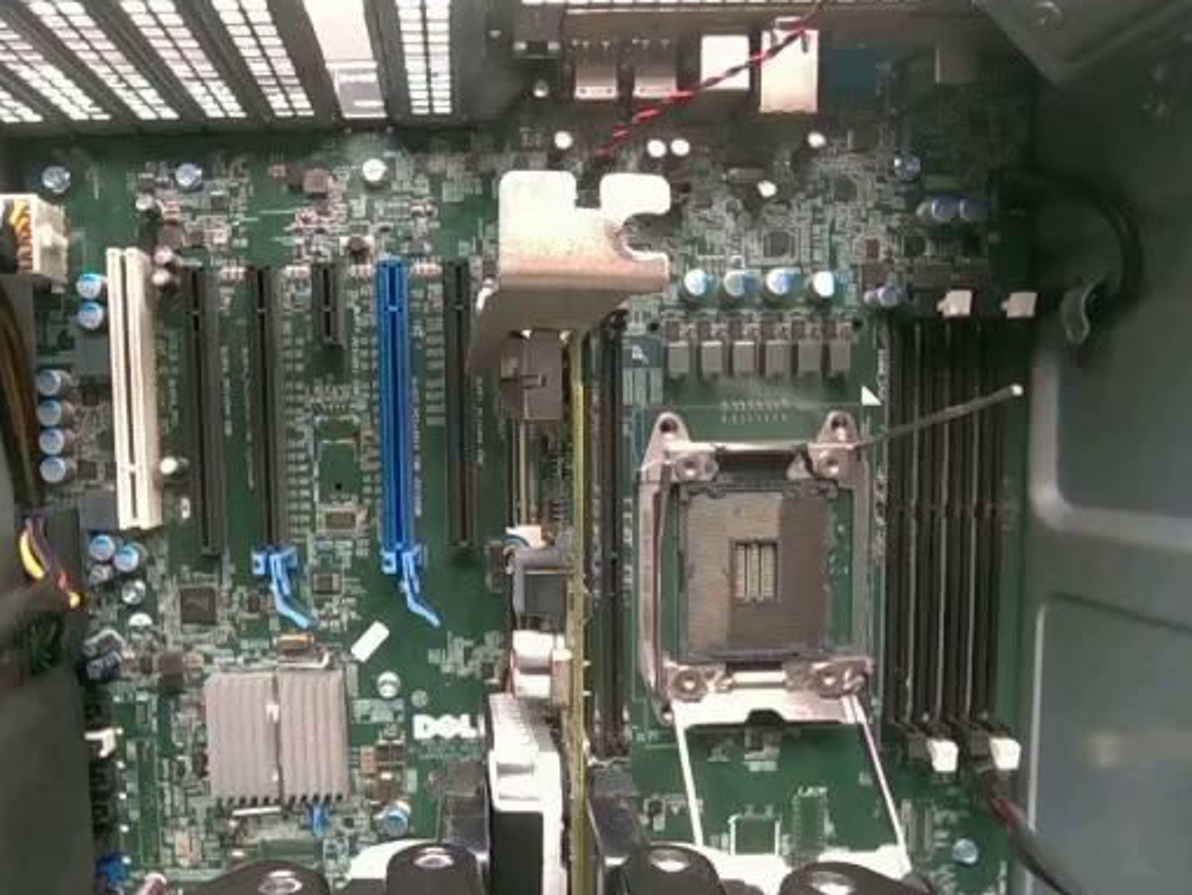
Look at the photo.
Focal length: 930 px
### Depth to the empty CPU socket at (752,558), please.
Around 11.9 inches.

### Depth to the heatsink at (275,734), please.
Around 11.8 inches.

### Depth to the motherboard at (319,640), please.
Around 11.9 inches.

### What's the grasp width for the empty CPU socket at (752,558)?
Around 2.0 inches.

